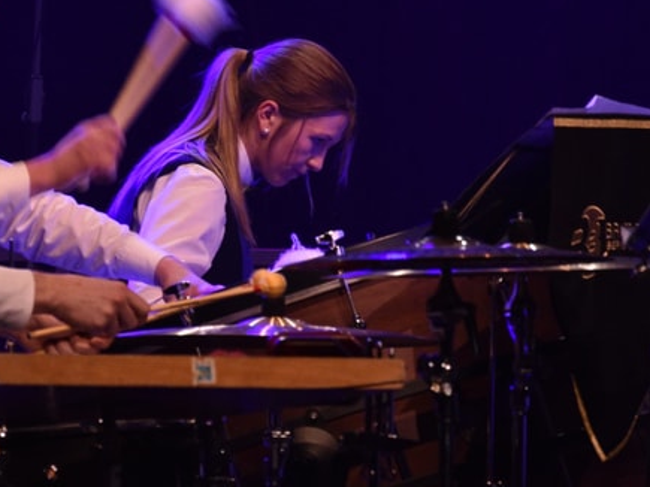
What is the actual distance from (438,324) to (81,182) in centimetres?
135

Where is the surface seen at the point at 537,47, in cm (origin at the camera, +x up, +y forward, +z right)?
(80, 1359, 86)

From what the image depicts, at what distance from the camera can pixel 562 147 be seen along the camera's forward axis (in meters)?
8.00

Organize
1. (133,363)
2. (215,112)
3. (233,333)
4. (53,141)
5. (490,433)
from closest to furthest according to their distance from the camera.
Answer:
1. (133,363)
2. (233,333)
3. (490,433)
4. (215,112)
5. (53,141)

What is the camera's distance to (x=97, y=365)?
14.3ft

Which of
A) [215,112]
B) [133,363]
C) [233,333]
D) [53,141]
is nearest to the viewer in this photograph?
[133,363]

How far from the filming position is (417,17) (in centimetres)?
1347

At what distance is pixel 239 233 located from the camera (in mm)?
9585

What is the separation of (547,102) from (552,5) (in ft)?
1.36

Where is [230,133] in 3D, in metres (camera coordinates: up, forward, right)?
(0.32, 9.67, -0.27)

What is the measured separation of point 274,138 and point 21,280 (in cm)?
457

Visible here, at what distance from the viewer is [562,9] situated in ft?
44.9

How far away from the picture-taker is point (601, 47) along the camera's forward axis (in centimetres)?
1367

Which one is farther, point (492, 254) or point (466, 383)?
point (466, 383)

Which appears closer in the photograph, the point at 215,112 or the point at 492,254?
the point at 492,254

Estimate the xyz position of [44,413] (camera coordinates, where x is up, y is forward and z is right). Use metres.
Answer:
(-0.28, 5.48, -0.46)

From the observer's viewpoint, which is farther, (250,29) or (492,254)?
(250,29)

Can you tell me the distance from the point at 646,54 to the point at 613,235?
5861mm

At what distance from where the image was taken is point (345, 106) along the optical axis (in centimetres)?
981

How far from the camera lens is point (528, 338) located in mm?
7343

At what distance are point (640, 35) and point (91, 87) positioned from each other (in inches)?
92.6

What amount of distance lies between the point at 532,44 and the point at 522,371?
254 inches

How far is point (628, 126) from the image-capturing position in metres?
8.08
